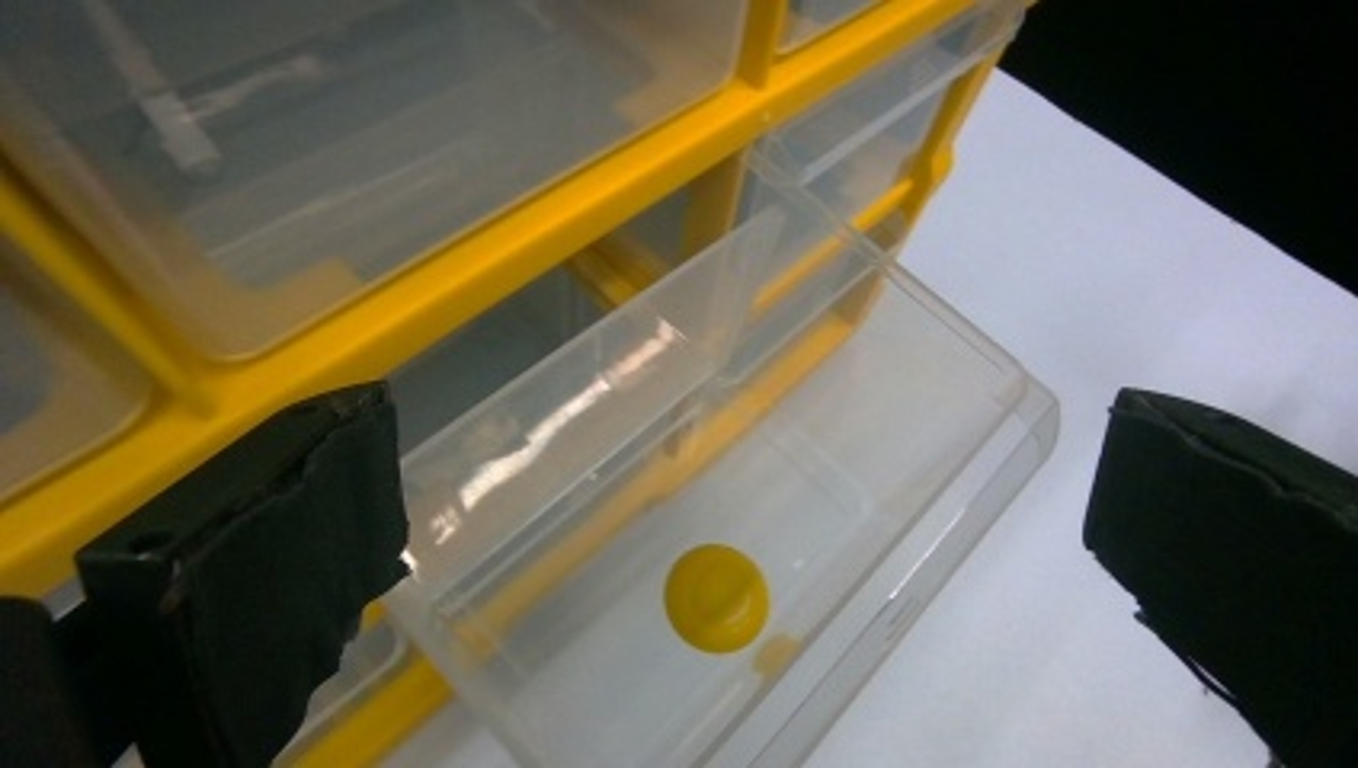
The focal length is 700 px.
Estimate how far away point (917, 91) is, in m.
0.191
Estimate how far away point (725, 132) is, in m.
0.150
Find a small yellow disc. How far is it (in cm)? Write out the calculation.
Location: (715, 584)
Edges: (715, 545), (715, 651)
Size in the image = 651 − 545 = 106 px
Actual size ≈ 2.8 cm
Depth = focal length × actual size ÷ size in the image = 700 × 2.8 ÷ 106 = 18.5 cm
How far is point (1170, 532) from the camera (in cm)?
7.5
